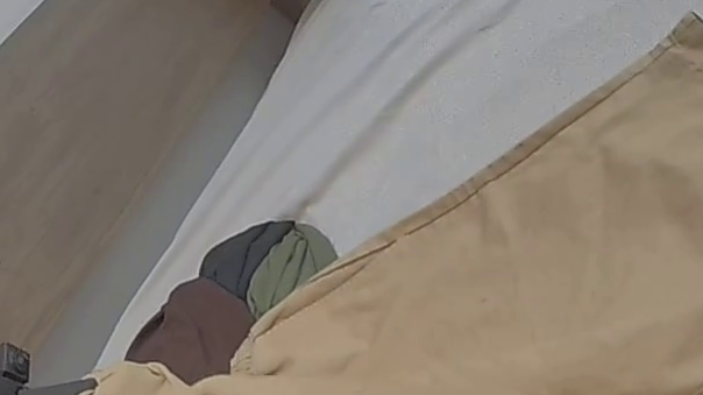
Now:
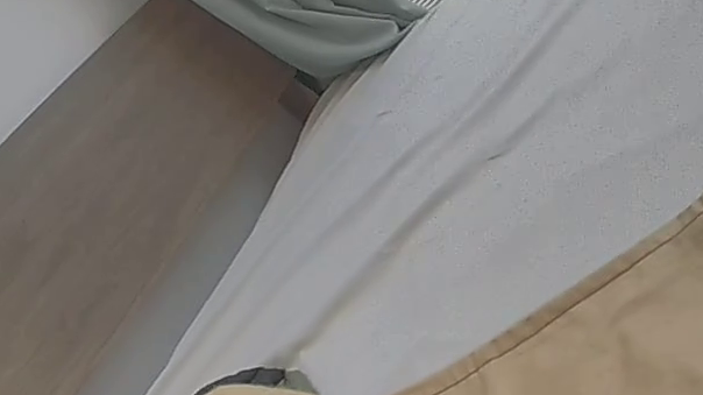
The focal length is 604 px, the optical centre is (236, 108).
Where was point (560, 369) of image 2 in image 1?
[550, 180]
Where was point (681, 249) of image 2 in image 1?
[652, 78]
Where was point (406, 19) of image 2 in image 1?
out of view
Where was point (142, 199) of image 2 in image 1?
[144, 90]
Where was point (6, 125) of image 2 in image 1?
[11, 20]
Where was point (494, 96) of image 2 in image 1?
out of view
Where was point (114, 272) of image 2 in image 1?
[119, 157]
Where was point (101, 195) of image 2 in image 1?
[105, 85]
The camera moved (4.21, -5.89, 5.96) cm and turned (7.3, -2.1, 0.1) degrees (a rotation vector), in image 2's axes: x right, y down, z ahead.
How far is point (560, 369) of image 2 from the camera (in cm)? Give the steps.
Same point in image 1: (550, 180)
Lens distortion: too large to triangulate
Depth by eye ≈ 32.8 cm
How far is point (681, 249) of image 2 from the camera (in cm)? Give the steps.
Same point in image 1: (652, 78)
Lens distortion: too large to triangulate
Depth by eye ≈ 30.5 cm
